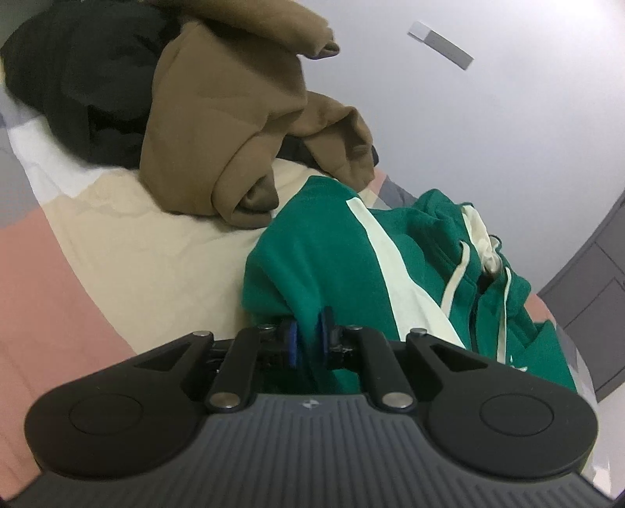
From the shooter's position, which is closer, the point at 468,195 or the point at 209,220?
the point at 209,220

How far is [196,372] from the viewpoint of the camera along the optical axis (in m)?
0.074

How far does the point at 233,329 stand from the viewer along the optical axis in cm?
21.3

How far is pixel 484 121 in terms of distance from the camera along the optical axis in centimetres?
127.1

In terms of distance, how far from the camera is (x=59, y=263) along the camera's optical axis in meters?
0.161

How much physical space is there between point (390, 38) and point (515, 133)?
0.846m

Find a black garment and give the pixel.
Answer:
(78,78)

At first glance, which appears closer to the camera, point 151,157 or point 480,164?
point 151,157

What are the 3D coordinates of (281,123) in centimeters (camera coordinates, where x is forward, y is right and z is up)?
(32.9, -3.6, 15.0)

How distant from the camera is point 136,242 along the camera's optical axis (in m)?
0.218

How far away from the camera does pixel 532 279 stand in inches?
59.59

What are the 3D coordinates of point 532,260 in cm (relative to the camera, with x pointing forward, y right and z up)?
(146.7, 139.0, -7.8)

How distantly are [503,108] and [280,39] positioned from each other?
1.491 metres

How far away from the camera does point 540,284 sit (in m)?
1.506

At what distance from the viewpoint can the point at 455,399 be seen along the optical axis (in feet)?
0.183

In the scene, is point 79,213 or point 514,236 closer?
point 79,213

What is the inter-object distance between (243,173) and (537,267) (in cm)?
193.8

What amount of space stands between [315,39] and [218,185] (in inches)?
8.44

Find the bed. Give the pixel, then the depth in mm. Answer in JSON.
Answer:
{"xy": [129, 250], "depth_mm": 209}
